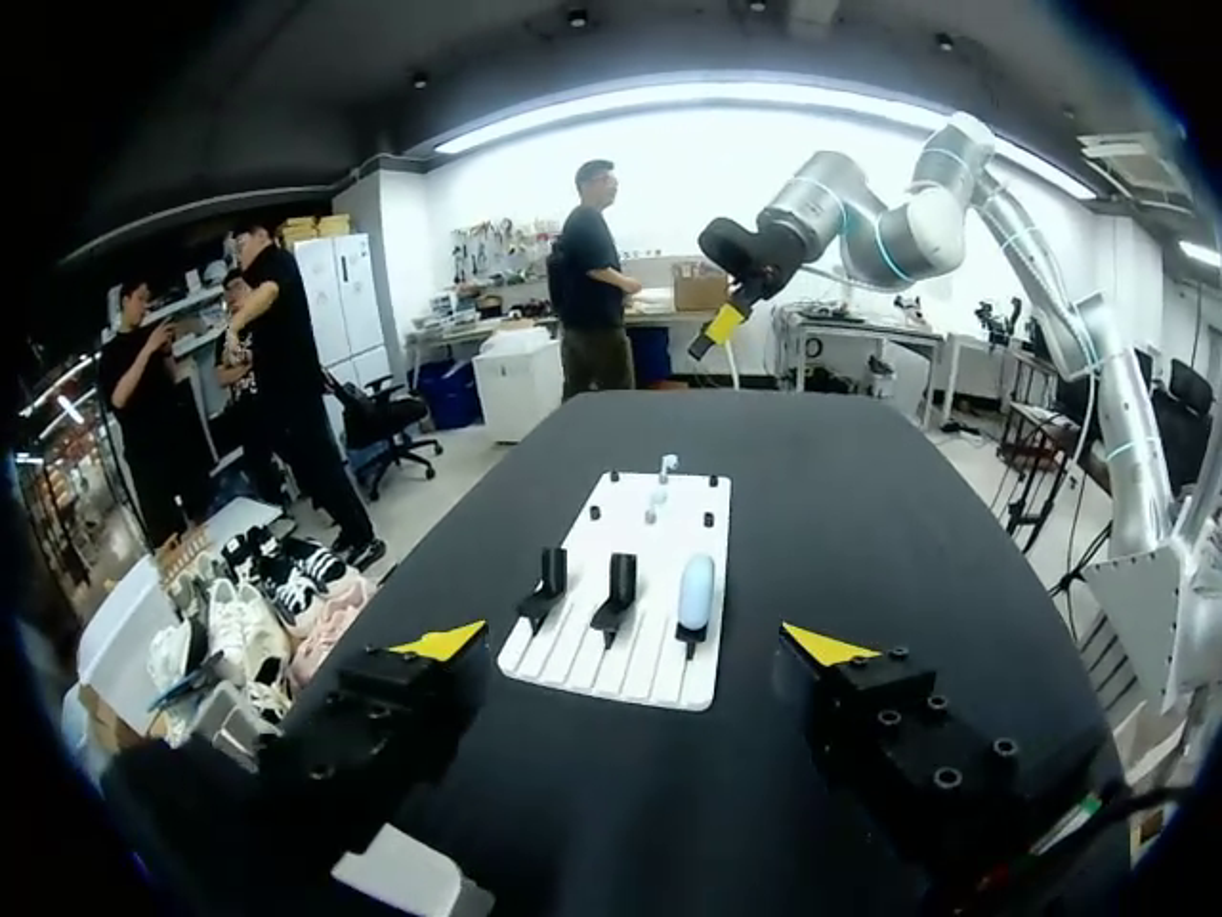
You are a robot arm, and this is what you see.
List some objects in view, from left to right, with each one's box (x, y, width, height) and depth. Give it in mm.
1. black sneaker: [281, 537, 67, 55], 648 mm
2. pink shoe: [290, 577, 84, 115], 559 mm
3. white refrigerator: [292, 235, 105, 202], 2568 mm
4. black office chair: [325, 373, 118, 128], 2014 mm
5. black sneaker: [346, 537, 42, 34], 1549 mm
6. blue plastic bin: [416, 361, 65, 69], 2896 mm
7. white cabinet: [474, 340, 89, 103], 2323 mm
8. white slotted board: [498, 474, 233, 239], 263 mm
9. cardboard box: [674, 273, 55, 38], 2329 mm

